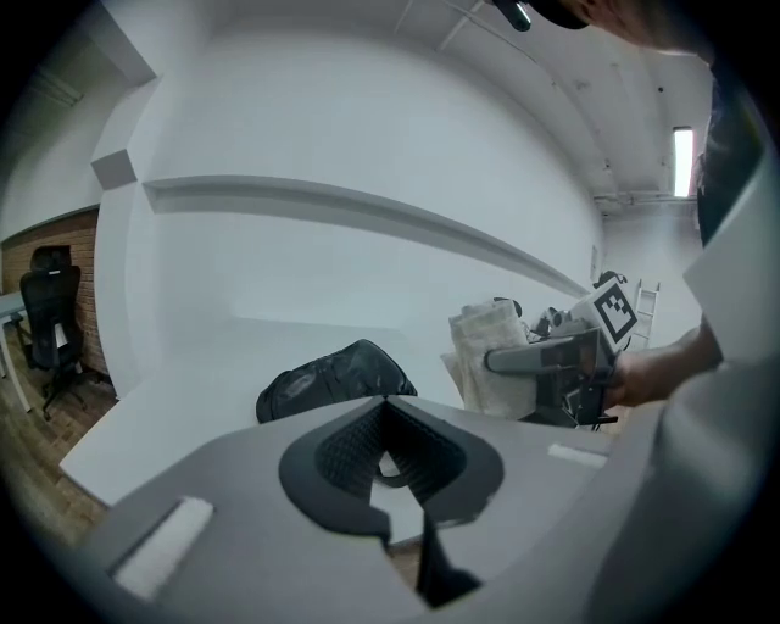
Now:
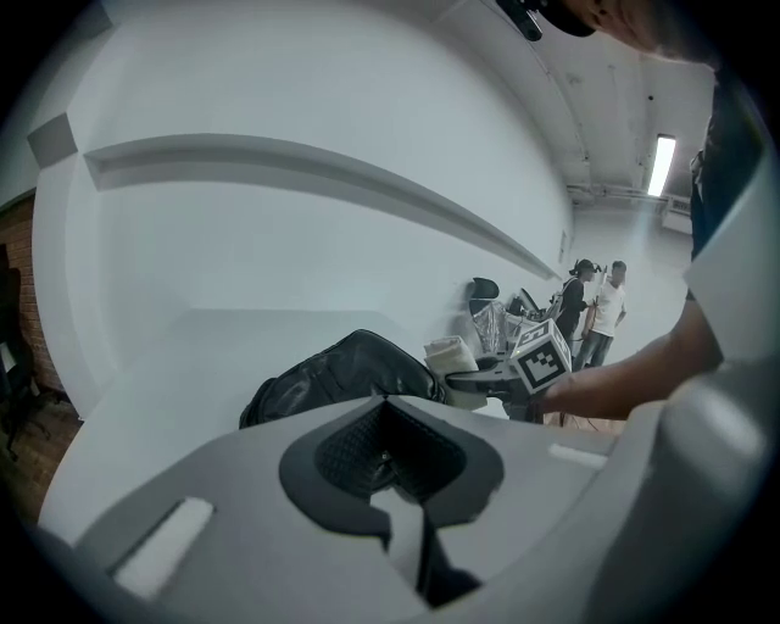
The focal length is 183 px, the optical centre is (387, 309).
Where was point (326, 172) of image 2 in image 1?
[348, 205]
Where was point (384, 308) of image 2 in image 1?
[402, 326]
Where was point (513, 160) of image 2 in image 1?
[530, 178]
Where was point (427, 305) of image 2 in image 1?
[445, 324]
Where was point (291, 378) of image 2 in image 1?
[302, 371]
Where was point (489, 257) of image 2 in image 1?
[511, 277]
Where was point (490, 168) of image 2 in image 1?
[505, 189]
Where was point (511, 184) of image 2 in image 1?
[529, 202]
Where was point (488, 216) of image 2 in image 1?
[505, 236]
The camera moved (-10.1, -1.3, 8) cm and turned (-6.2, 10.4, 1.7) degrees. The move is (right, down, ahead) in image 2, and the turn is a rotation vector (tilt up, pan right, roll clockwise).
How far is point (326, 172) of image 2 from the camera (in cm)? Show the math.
In image 1: (348, 205)
Lens distortion: too large to triangulate
Depth ≈ 74.0 cm
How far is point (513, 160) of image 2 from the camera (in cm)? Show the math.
In image 1: (530, 178)
Lens distortion: too large to triangulate
Depth ≈ 116.6 cm
